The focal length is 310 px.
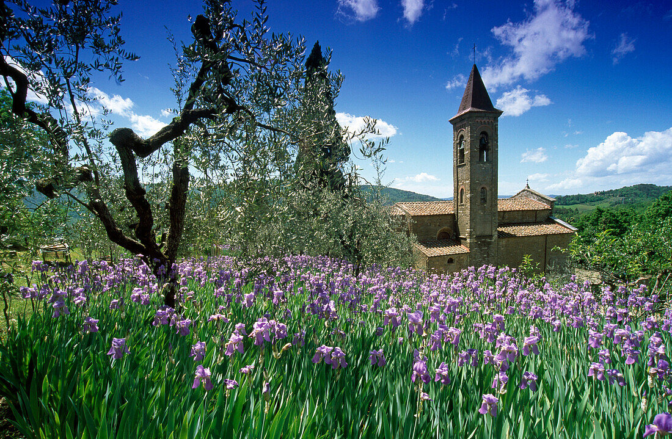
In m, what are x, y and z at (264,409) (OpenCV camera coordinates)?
(-0.50, 1.31, 2.16)

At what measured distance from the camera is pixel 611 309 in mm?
4258

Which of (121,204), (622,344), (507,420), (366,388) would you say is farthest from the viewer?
(121,204)

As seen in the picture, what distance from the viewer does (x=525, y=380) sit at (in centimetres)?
244

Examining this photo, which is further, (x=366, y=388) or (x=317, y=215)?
(x=317, y=215)

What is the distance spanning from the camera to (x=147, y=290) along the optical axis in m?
5.21

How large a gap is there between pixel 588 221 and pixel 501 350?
6551 centimetres

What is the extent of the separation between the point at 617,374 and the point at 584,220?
225 ft

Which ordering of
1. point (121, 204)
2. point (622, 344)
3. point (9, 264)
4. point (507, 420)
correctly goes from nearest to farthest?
point (507, 420), point (622, 344), point (9, 264), point (121, 204)

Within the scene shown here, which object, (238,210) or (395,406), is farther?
(238,210)

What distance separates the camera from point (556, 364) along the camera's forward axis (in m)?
3.08

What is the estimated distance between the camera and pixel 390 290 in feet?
22.3

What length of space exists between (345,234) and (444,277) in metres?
3.18

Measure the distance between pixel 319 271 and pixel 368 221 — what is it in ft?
9.13

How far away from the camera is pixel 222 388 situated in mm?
2367

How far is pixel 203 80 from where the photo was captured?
14.6 feet

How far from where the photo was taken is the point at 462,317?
480 centimetres

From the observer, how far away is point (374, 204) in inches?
472

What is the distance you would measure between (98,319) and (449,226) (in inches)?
1297

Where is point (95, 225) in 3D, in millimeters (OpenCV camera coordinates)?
(-4960, 126, 6457)

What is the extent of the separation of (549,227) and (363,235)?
33532 mm

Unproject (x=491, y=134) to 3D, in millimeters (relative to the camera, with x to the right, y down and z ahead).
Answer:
(15239, -8383, 30672)
